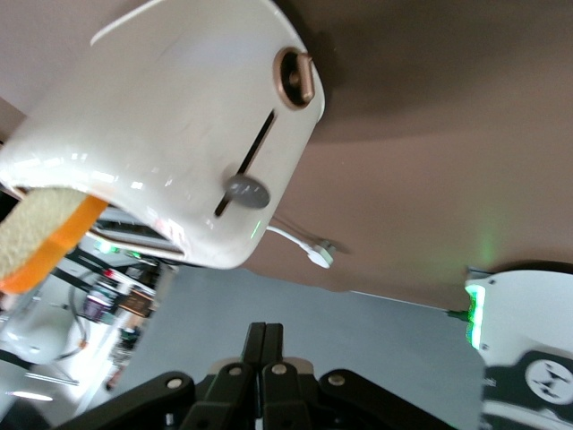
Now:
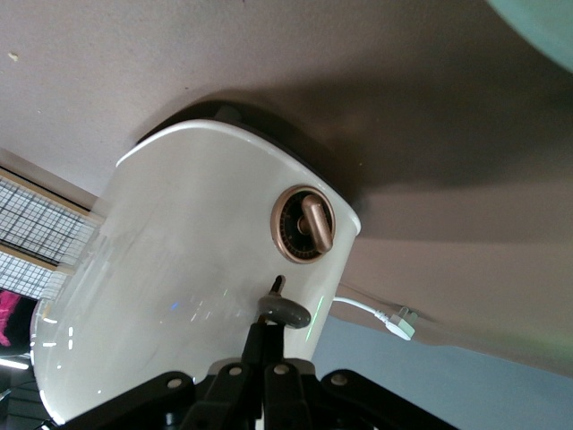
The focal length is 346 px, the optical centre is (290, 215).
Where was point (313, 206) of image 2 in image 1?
[305, 59]
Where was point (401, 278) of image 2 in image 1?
[333, 195]
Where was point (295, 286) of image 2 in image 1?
[282, 123]
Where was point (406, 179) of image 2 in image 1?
[366, 65]
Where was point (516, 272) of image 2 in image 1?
[424, 171]
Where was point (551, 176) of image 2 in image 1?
[462, 59]
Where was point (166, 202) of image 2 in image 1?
[194, 27]
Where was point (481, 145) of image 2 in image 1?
[424, 28]
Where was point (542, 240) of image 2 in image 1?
[446, 128]
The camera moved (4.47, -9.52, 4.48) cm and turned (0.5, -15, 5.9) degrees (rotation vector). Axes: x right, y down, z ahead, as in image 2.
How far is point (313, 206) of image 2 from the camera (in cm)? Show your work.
Same point in image 1: (305, 59)
Lens distortion: small
Corrected for the turn = (305, 59) rotated by (-0.5, 15, -5.9) degrees = (382, 51)
Shift in y = 51 - 206 = -155 px
Pixels from centre = 51 - 215 = -164 px
Depth = (focal length * move down - pixels from centre * move ahead) / shift = (346 * (-9.52) - (-164) * 4.48) / (-155) = (-3293.92 - (-734.72)) / (-155) = -2559.2 / (-155) = 16.5 cm
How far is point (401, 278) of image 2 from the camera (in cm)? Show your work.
Same point in image 1: (333, 195)
Lens distortion: small
Corrected for the turn = (333, 195) rotated by (-0.5, 15, -5.9) degrees = (428, 187)
Shift in y = 187 - 278 = -91 px
Pixels from centre = 187 - 215 = -28 px
Depth = (focal length * move down - pixels from centre * move ahead) / shift = (346 * (-9.52) - (-28) * 4.48) / (-91) = (-3293.92 - (-125.44)) / (-91) = -3168.48 / (-91) = 34.8 cm
